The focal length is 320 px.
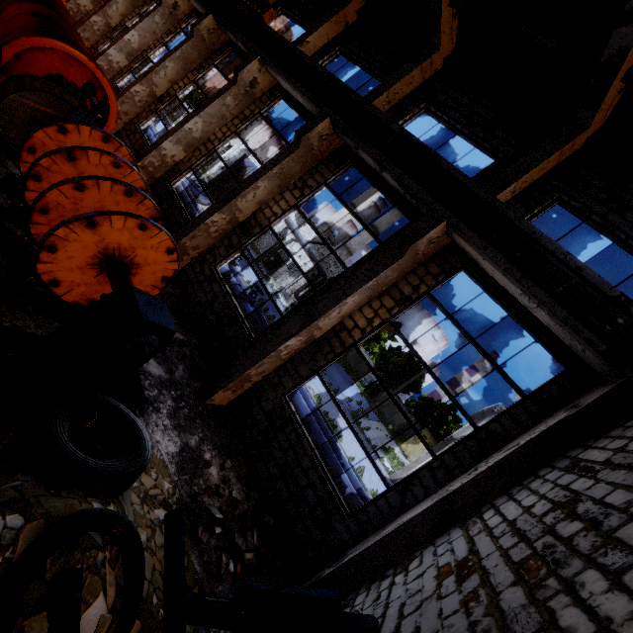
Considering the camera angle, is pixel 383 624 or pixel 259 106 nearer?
pixel 383 624

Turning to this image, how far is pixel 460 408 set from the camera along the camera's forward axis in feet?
20.3

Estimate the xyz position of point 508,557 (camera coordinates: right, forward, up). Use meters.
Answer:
(1.87, 3.08, -2.34)

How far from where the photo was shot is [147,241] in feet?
16.6

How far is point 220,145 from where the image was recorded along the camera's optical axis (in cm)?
1132

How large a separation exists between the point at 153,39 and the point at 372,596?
73.5 feet

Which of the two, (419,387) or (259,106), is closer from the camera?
(259,106)

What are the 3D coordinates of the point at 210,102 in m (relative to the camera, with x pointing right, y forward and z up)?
(-3.65, 10.87, 7.35)

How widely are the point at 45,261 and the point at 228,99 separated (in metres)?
9.44

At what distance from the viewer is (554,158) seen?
22.6ft

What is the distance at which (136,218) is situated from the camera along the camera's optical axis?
4.64m

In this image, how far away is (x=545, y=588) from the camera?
7.68ft

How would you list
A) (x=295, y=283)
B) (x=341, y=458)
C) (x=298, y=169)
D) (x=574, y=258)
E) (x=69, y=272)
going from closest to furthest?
(x=69, y=272), (x=574, y=258), (x=298, y=169), (x=341, y=458), (x=295, y=283)

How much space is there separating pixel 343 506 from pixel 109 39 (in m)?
25.1

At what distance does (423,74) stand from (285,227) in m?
56.2

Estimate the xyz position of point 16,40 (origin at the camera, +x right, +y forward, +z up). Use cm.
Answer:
(-665, 702, 613)

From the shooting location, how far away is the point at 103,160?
5473mm

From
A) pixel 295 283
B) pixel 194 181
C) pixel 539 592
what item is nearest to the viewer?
pixel 539 592

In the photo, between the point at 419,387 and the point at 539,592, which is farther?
the point at 419,387

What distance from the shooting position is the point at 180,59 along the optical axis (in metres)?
13.1

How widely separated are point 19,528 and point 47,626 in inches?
28.4

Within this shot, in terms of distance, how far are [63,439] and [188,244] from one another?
694 cm

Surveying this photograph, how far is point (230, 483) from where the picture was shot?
243 inches
